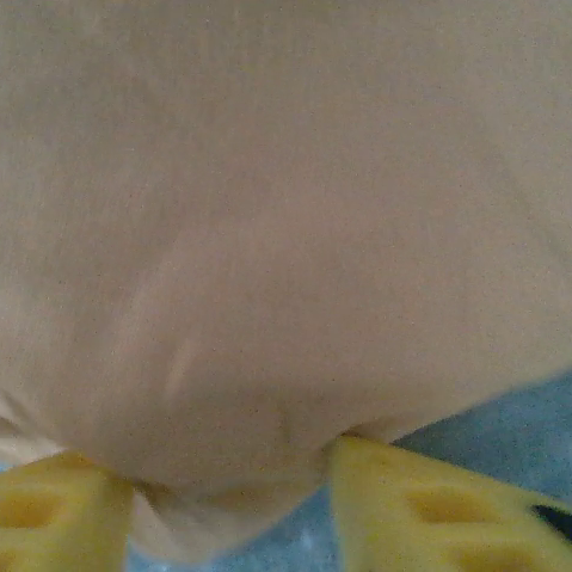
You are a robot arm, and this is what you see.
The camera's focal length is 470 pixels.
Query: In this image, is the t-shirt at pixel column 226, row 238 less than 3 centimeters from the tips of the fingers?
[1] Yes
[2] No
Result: [2] No
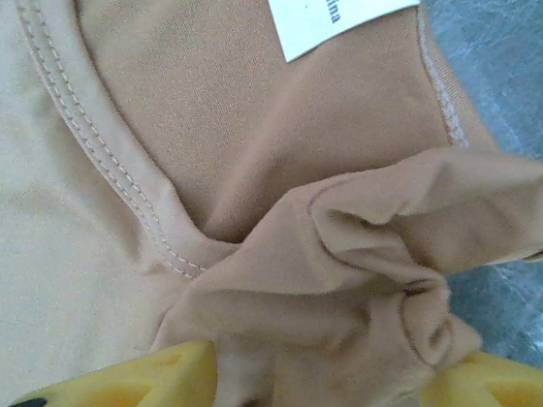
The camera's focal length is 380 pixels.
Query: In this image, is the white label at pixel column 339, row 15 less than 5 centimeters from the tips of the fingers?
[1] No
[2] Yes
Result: [1] No
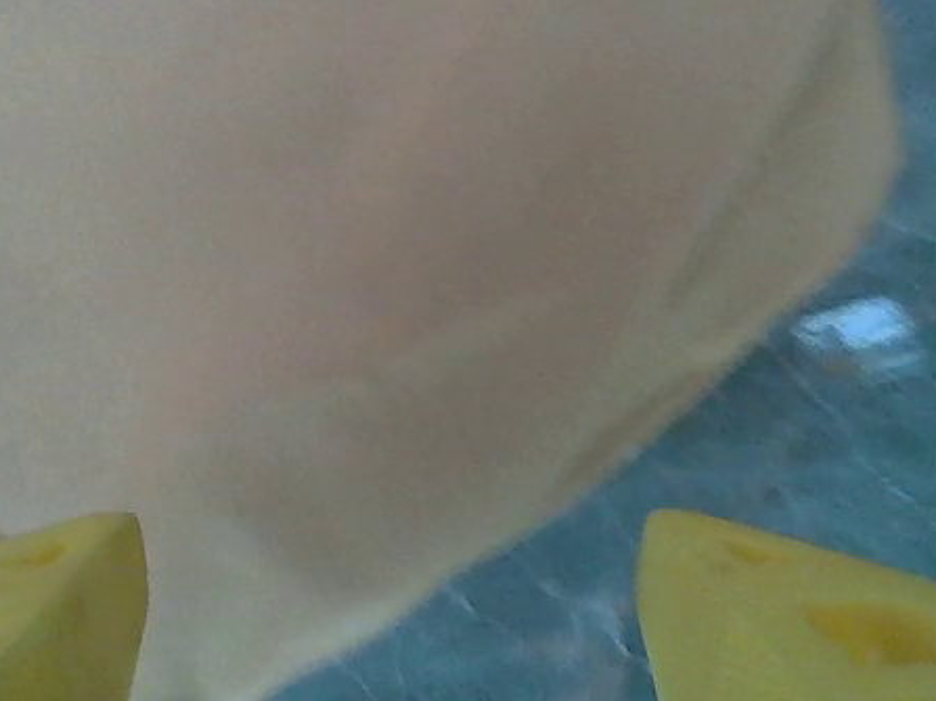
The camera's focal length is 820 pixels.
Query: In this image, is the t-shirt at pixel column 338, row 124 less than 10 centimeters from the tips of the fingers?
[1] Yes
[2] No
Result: [1] Yes
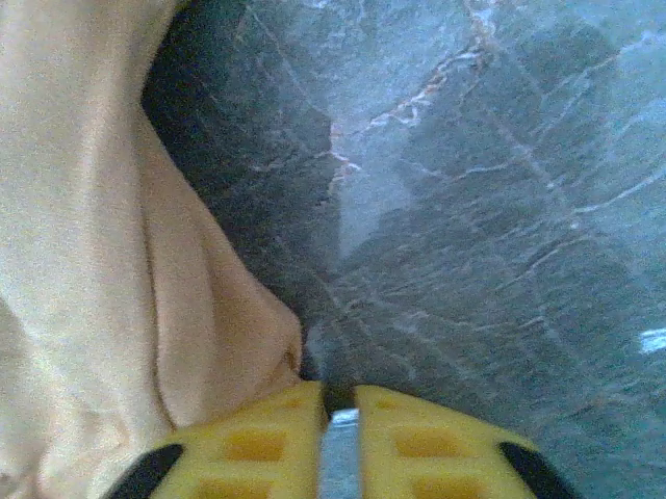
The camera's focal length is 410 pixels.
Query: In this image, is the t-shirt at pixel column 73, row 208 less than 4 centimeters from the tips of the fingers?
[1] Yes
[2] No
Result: [2] No
